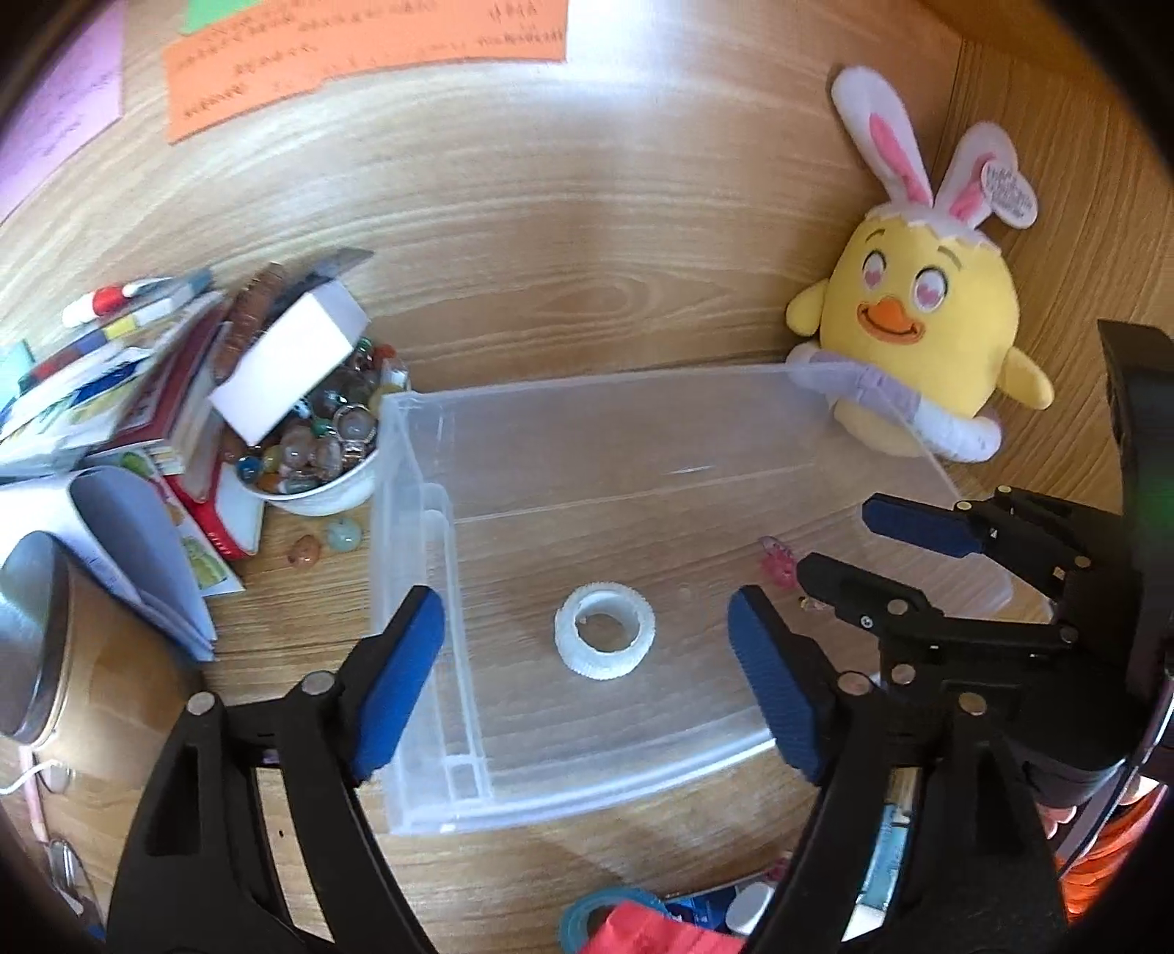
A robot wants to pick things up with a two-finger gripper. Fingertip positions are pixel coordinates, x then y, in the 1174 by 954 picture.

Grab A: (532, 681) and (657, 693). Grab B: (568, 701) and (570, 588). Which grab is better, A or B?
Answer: B

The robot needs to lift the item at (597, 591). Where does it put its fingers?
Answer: [[533, 621], [666, 658]]

